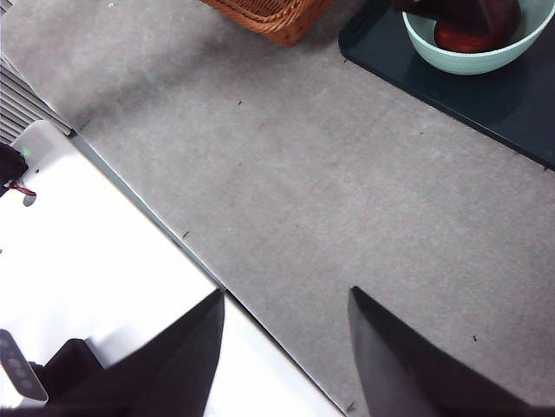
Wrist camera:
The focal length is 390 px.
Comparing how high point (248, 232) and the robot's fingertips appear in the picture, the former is higher.
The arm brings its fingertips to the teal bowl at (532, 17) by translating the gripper 21.1 centimeters to the right, 10.2 centimeters up and 26.4 centimeters forward.
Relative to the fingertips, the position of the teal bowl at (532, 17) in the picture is higher.
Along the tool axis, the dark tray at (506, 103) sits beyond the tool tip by 24.9 centimeters.
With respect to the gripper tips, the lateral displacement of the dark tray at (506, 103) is 19.4 centimeters to the right.
